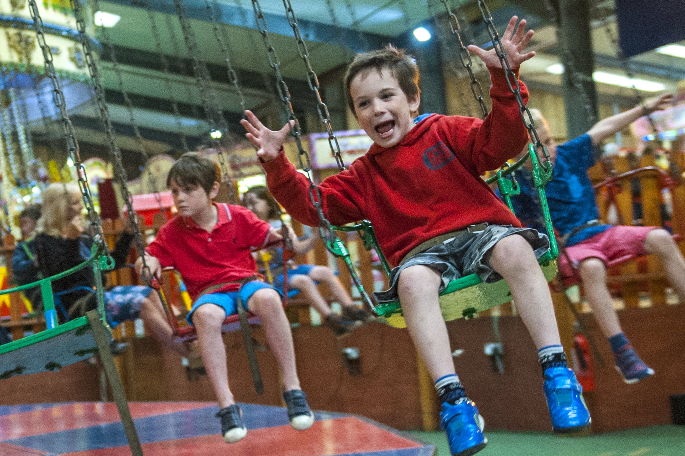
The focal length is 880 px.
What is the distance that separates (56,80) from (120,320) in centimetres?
225

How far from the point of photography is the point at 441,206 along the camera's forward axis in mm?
2304

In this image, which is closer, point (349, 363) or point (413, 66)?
point (413, 66)

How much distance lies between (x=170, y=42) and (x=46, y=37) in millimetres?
9050

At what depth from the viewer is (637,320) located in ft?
16.9

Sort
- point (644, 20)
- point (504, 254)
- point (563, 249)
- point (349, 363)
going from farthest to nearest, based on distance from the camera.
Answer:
point (644, 20), point (349, 363), point (563, 249), point (504, 254)

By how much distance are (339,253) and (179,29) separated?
15.2 meters

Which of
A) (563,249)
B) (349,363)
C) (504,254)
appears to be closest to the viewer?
(504,254)

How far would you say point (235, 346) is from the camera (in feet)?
19.4

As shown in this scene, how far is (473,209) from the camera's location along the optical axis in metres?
2.29

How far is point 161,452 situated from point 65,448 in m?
0.52

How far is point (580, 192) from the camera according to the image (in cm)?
379

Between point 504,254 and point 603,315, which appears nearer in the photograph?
point 504,254

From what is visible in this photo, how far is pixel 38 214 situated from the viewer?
6.04 meters

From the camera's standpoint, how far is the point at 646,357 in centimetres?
513

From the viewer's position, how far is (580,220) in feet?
12.7

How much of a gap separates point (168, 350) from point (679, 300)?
10.9 ft

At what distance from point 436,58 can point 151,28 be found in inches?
234

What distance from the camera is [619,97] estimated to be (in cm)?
1853

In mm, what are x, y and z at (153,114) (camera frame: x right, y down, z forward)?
(-5144, -3098, 23983)

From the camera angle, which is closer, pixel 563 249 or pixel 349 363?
pixel 563 249

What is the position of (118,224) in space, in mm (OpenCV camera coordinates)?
(-1510, -26, 5906)

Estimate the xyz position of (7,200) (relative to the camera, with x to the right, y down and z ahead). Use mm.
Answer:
(-4825, -400, 12591)
